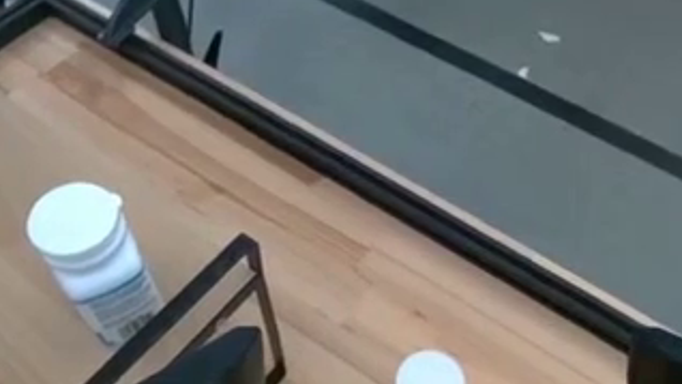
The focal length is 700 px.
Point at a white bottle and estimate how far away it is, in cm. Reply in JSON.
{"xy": [78, 226], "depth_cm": 30.7}
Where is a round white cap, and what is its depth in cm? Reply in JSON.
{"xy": [430, 380], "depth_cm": 45.1}
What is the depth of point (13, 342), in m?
0.363
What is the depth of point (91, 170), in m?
0.426
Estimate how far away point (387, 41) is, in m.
1.942
